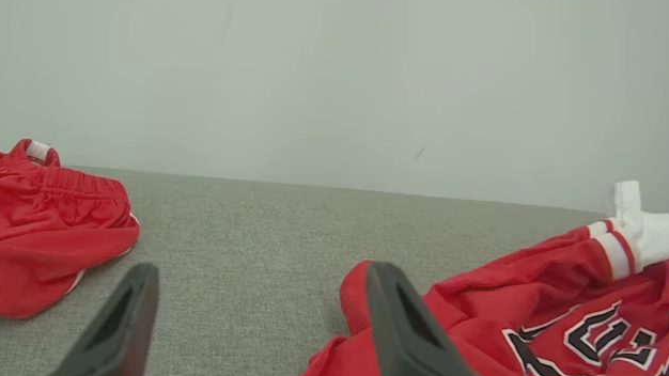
Pixel (487, 120) has a depth from the camera of 68.5 cm.
From where the picture was taken, pixel (262, 261) is about 32.7 cm away.
The z-distance from the camera to pixel (82, 108) is 56.2 cm.
Along the camera's viewing axis, pixel (249, 76) is 59.5 cm out.
The distance from the camera to pixel (2, 56) minus the distance to pixel (544, 292) comes out to 21.2 cm.
From the lens, pixel (584, 158) is about 73.7 cm away.
Pixel (262, 261) and pixel (584, 158) are 55.7 cm apart.
The straight-line distance between pixel (82, 108) and pixel (544, 292) is 49.5 cm.
